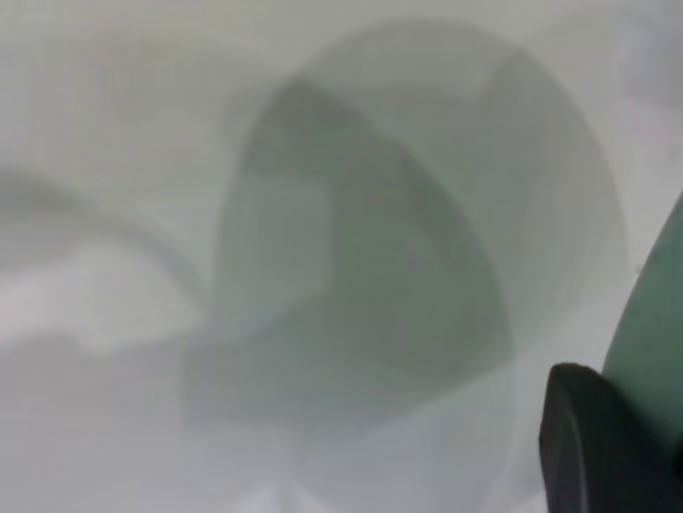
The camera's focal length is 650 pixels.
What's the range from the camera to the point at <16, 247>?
0.159 m
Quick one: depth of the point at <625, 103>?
0.299 m
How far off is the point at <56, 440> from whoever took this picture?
0.166 m
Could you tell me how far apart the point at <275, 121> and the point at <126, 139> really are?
0.045 m
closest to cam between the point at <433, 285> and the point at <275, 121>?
the point at <275, 121>
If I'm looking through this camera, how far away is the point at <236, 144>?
0.190 m
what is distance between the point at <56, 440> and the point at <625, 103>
0.267 m
